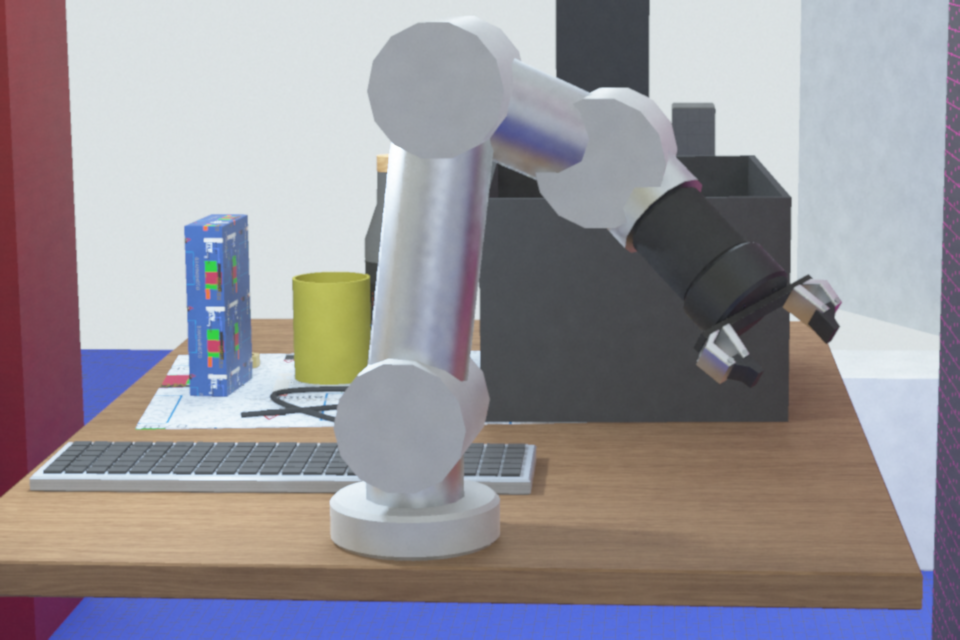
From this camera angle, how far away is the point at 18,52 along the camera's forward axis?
12.741 ft

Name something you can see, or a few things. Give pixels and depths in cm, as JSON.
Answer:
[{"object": "keyboard", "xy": [248, 467], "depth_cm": 188.4}, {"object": "mug", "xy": [331, 326], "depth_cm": 229.2}]

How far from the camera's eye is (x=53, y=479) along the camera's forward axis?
73.68 inches

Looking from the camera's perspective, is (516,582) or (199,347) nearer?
(516,582)

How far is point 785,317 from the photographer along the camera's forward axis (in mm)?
2089

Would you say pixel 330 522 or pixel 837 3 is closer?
pixel 330 522

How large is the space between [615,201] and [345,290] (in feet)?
2.181

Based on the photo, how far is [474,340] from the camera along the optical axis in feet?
8.378

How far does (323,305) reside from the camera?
2.288 m

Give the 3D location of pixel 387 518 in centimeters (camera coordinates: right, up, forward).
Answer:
(-7.1, -15.2, 165.3)

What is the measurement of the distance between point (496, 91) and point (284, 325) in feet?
3.667

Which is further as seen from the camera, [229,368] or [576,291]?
[229,368]

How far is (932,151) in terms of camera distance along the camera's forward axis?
7018 millimetres

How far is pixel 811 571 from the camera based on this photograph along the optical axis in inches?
63.74

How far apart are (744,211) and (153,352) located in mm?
5031

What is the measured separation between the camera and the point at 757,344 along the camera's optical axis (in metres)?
2.095

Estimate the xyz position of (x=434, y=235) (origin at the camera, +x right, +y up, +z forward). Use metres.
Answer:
(-0.034, 0.064, 1.635)

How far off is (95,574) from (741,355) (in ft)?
1.711
